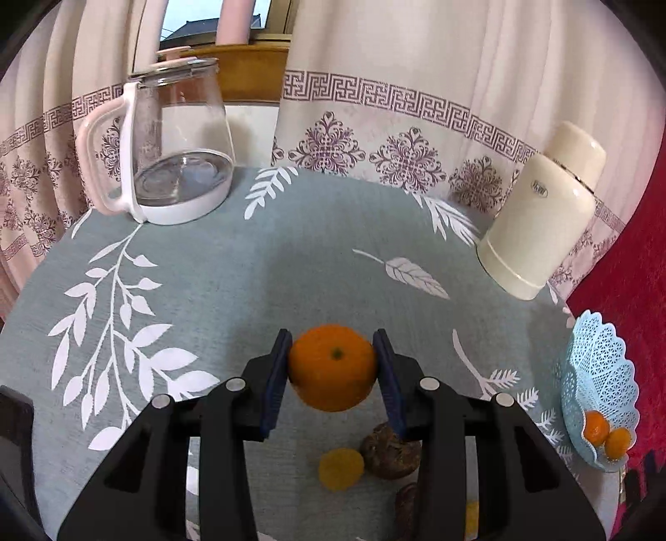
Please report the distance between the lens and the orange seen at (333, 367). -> 0.096 meters.
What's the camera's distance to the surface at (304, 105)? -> 0.331 meters.
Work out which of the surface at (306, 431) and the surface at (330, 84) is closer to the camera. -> The surface at (306, 431).
